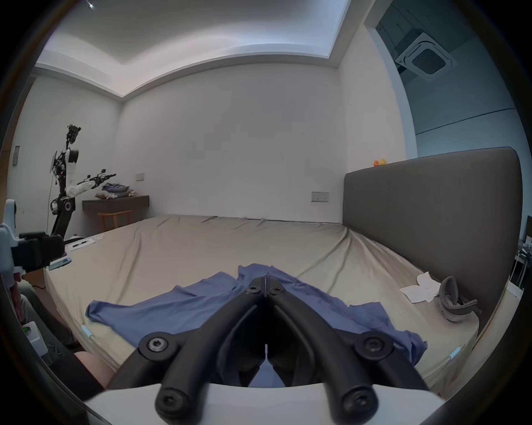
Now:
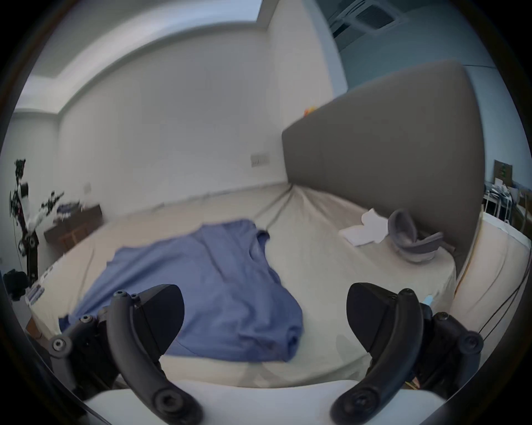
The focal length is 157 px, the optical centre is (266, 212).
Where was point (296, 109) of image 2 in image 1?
[367, 158]
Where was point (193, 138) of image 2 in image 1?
[261, 162]
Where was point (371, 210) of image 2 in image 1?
[427, 273]
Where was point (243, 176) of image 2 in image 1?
[302, 211]
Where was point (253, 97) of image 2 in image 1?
[323, 135]
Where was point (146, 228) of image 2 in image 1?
[200, 238]
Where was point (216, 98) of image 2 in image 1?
[289, 128]
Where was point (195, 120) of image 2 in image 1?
[266, 145]
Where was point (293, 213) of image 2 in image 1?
[357, 263]
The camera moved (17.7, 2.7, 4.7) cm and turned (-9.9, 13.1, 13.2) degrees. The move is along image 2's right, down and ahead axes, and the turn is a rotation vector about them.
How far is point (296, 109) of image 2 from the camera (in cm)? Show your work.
Same point in image 1: (367, 158)
Lens distortion: too large to triangulate
Depth ≈ 98.2 cm
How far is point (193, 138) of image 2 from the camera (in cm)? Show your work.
Same point in image 1: (261, 162)
Lens distortion: too large to triangulate
Depth ≈ 126.8 cm
